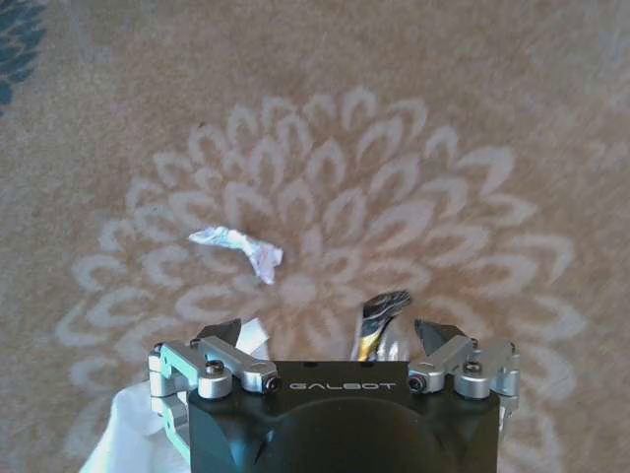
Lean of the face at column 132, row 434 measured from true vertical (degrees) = 37
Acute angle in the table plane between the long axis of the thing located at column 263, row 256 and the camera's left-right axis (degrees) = 29
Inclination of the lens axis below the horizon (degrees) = 67
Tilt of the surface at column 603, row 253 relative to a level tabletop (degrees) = 0
